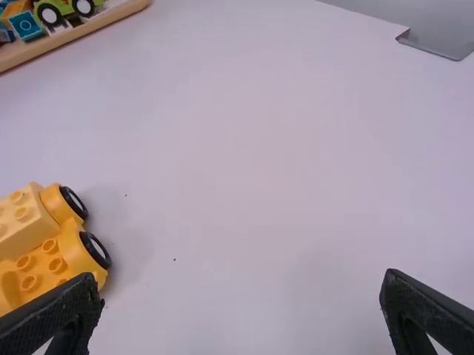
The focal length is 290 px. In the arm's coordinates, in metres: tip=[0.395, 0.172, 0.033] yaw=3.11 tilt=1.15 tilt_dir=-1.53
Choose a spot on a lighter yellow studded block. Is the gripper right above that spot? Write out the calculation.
Lighter yellow studded block: at (18, 217)
Going straight down, the gripper lands at: (261, 333)
Error right in the picture ≈ -0.135 m
Error up in the picture ≈ 0.057 m
Picture right, in the arm's axes = (cos(yaw), sin(yaw)) = (cos(3.11), sin(3.11)) = (-1.000, 0.032)
Picture up, in the arm's axes = (-sin(yaw), cos(yaw)) = (-0.032, -1.000)
Move = error right × picture right + error up × picture up = -0.135 × (-1.000, 0.032) + 0.057 × (-0.032, -1.000) = (0.133, -0.061) m
New position = tip + move = (0.395, 0.172) + (0.133, -0.061) = (0.528, 0.111) m
Length of the move = √(0.133² + (-0.061)²) = 0.146 m
Lined up (within 0.02 m)? 0.146 ≥ 0.02, so no
